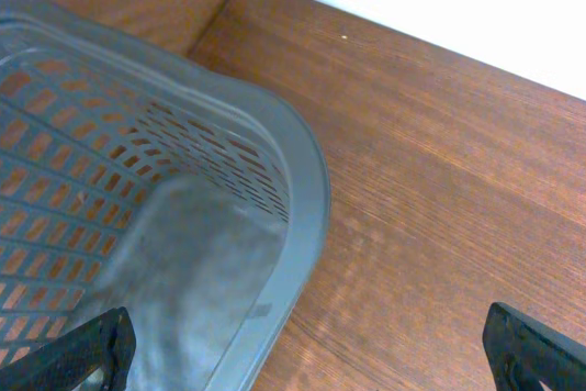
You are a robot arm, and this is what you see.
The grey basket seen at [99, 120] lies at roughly 33.6 cm from the camera.
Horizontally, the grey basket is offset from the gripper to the left.
